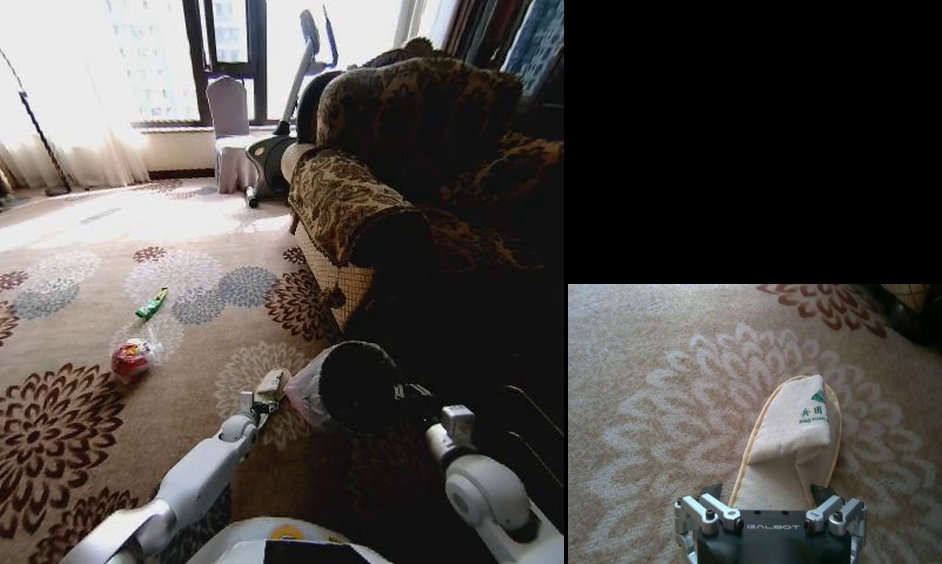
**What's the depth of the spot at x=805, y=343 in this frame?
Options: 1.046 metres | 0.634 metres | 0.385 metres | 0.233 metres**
0.385 metres

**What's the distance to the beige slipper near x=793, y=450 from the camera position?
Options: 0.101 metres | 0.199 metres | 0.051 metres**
0.199 metres

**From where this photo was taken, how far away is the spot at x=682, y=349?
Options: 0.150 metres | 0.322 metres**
0.322 metres

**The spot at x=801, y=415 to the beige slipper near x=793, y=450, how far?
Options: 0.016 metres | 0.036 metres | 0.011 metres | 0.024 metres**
0.036 metres

